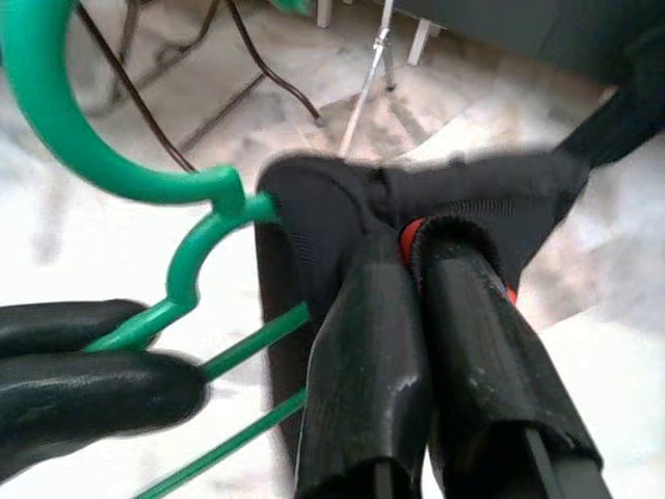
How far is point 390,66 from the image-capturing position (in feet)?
4.131

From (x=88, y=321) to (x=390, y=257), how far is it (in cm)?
8.0

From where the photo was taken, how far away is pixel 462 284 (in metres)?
0.066

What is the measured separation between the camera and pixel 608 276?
107.3 cm

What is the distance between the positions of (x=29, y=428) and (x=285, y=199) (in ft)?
0.233

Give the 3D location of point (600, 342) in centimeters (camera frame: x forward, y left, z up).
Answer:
(97.9, -63.2, -22.5)

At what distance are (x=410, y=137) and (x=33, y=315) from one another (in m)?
1.244

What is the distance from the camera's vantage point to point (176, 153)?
3.156 ft

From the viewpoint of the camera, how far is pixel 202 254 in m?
0.097

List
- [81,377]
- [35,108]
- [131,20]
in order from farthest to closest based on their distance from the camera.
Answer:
[131,20], [81,377], [35,108]

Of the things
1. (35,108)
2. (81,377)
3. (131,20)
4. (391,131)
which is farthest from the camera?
(391,131)

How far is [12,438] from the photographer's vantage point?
0.271 ft

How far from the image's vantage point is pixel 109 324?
10.7cm

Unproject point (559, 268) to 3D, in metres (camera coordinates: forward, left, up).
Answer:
(1.065, -0.582, -0.056)

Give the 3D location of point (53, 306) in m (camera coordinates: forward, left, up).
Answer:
(0.106, 0.071, -0.015)

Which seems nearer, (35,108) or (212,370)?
(35,108)

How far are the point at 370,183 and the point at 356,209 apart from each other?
0.013m

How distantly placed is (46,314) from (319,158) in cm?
7.9

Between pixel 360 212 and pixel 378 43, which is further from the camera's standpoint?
pixel 378 43

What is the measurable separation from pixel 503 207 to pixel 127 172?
94 mm

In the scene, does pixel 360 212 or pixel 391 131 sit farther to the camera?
pixel 391 131

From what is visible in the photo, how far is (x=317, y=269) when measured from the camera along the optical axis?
0.324 feet

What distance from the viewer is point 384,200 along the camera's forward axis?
0.106 m
